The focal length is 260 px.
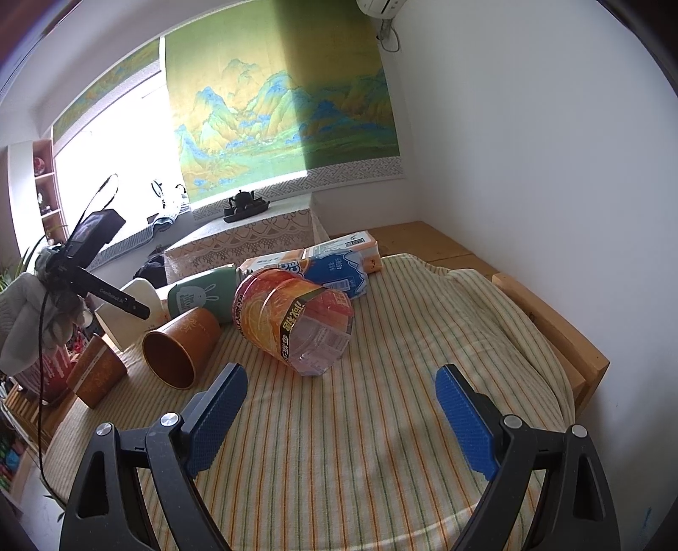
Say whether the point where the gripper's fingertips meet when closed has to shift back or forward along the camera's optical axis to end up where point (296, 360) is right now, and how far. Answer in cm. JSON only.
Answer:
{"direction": "forward", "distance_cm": 7.9}

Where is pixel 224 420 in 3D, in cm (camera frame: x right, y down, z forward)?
(-4.3, 4.7, 8.2)

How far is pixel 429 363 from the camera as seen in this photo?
218mm

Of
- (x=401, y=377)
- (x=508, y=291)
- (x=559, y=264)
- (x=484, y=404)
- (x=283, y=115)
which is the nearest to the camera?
(x=484, y=404)

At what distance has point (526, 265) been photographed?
0.779 metres

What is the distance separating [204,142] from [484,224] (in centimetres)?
175.4

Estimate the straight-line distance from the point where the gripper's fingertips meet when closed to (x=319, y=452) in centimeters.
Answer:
8.7

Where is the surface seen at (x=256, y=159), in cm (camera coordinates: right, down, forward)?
(-55.0, -87.9, 148.2)

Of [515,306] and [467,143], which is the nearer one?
[515,306]

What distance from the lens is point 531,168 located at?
0.605 meters

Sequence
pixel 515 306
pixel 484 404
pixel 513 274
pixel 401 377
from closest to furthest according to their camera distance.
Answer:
pixel 484 404 < pixel 401 377 < pixel 515 306 < pixel 513 274

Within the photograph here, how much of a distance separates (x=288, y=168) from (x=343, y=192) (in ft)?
1.296

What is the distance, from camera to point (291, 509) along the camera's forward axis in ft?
0.408

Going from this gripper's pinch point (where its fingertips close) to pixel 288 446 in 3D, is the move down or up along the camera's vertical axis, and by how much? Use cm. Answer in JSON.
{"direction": "down", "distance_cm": 7.9}

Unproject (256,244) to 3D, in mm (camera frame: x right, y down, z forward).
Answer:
(-350, -204, 1039)

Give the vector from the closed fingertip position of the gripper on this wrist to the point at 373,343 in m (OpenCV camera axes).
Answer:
(0.033, 0.015, 0.133)

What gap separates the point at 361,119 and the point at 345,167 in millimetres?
356

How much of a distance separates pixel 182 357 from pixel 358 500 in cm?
24.1

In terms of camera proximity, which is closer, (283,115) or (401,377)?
(401,377)

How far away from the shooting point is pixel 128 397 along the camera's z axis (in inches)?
8.92

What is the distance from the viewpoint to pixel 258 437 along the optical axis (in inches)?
7.13

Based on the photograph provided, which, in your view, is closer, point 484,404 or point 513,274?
point 484,404

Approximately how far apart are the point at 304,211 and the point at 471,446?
1020mm

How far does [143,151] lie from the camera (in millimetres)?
1788

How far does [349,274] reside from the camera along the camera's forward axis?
0.313 m

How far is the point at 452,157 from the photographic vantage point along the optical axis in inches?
42.77

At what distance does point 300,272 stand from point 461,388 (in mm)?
255
